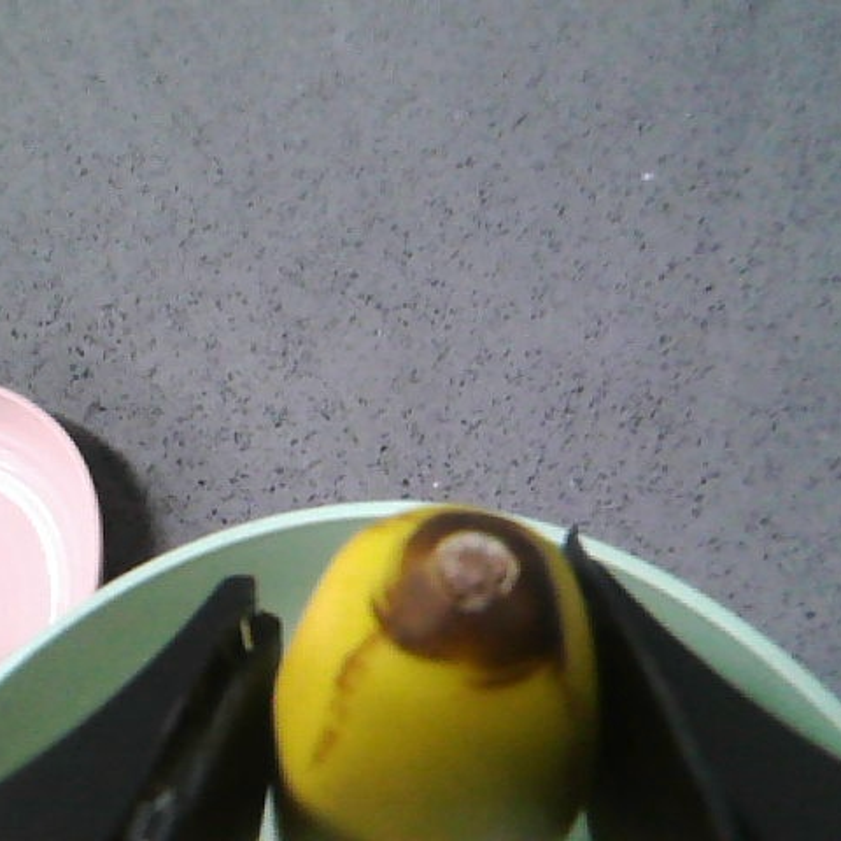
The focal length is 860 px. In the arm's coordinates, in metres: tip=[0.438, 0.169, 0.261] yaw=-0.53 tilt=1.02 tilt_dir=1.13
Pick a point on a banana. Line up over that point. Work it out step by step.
Banana: at (430, 754)
Going straight down, the gripper lands at: (419, 637)
Offset right in the image ≈ 0.004 m
Offset up in the image ≈ -0.023 m
Image right, in the arm's axes = (cos(yaw), sin(yaw)) = (cos(-0.53), sin(-0.53)) = (0.863, -0.506)
Image up, in the arm's axes = (-sin(yaw), cos(yaw)) = (0.506, 0.863)
Move = offset right · image right + offset up · image up = 0.004 · (0.863, -0.506) + (-0.023) · (0.506, 0.863) = (-0.008, -0.022) m
Target = tip + move = (0.438, 0.169) + (-0.008, -0.022) = (0.430, 0.147) m
Length of the move = √((-0.008)² + (-0.022)²) = 0.023 m
Lined up already (within 0.02 m)? 0.023 ≥ 0.02, so no
